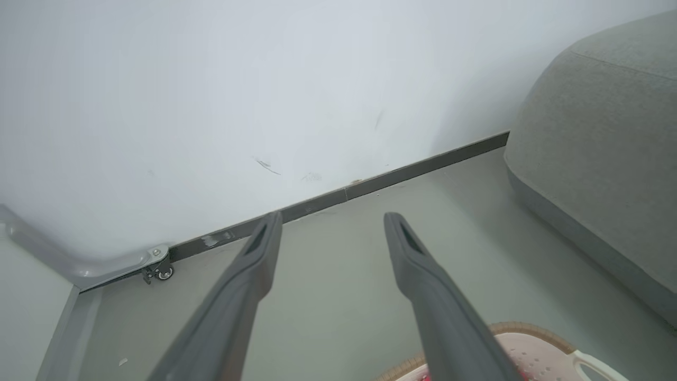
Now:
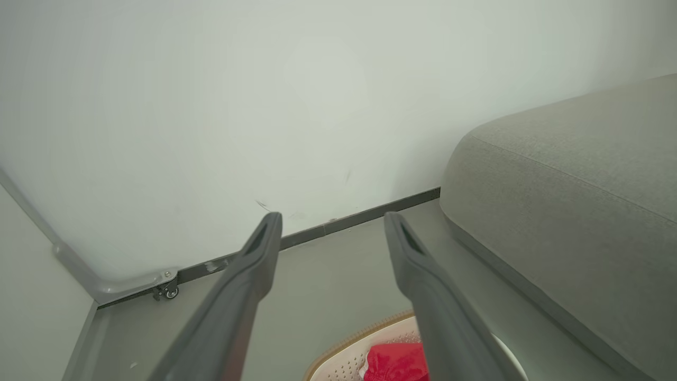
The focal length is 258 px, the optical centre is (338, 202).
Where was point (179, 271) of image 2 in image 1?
[170, 248]
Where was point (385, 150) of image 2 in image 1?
[429, 83]
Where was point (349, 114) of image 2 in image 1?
[381, 27]
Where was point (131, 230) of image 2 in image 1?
[101, 203]
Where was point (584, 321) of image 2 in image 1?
out of view
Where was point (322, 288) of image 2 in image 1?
[345, 271]
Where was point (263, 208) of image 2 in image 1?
[266, 169]
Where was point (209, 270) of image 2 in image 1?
[208, 244]
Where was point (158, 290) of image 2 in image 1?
[148, 271]
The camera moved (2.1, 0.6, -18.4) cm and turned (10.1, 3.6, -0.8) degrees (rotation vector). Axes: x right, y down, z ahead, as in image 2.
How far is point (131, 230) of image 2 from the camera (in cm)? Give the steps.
In image 1: (101, 203)
Lens distortion: too large to triangulate
Depth by eye ≈ 66.0 cm
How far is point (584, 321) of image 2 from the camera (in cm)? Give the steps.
In image 1: out of view, so can't triangulate
Depth by eye ≈ 42.7 cm
